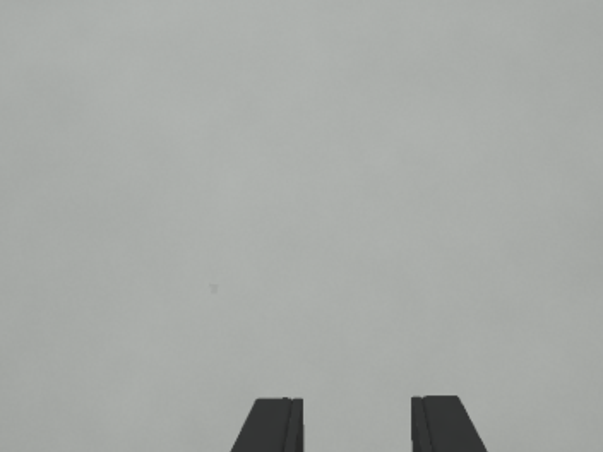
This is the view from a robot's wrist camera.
depth from camera for the spot at pixel (53, 160)
Report lengths in cm. A rough figure will do. Answer in a sentence.

The distance from the camera to the spot at pixel (53, 160) is 19 cm.

Can you estimate how far the spot at pixel (504, 178) is from the spot at pixel (389, 64) in cm? A rough figure will do. Answer in a sentence.

The distance from the spot at pixel (389, 64) to the spot at pixel (504, 178) is 4 cm.

Estimate how far from the lens the spot at pixel (264, 283) is. Report lengths in cm. A rough figure will do. Answer in a sentence.

The camera sees the spot at pixel (264, 283) at a depth of 19 cm.

Give me the depth of the spot at pixel (518, 84). Report lengths in cm. A rough figure will do. Answer in a sentence.

The distance from the camera to the spot at pixel (518, 84) is 19 cm.

is the camera less than 40 cm away from the spot at pixel (389, 64)

yes

